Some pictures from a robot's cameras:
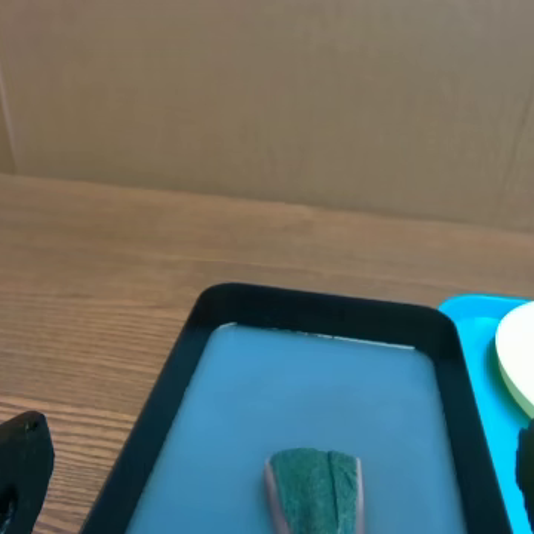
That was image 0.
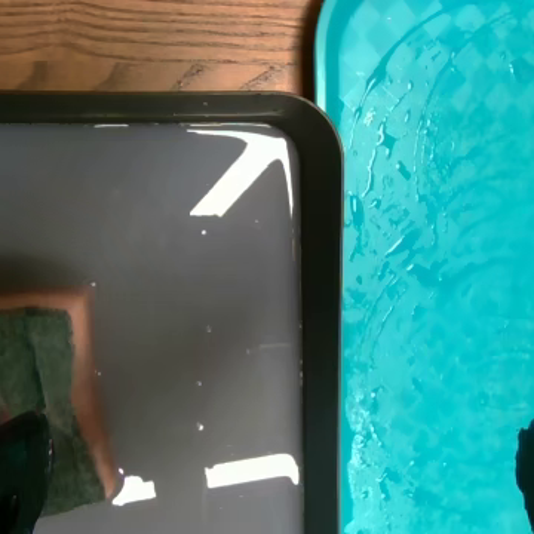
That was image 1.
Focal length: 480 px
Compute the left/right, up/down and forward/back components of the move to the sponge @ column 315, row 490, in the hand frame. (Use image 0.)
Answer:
To get to the sponge @ column 315, row 490: 1.4 centimeters to the right, 13.0 centimeters down and 9.4 centimeters forward.
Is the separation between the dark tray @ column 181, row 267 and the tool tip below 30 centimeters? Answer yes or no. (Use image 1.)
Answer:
Yes
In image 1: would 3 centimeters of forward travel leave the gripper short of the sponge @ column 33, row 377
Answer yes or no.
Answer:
Yes
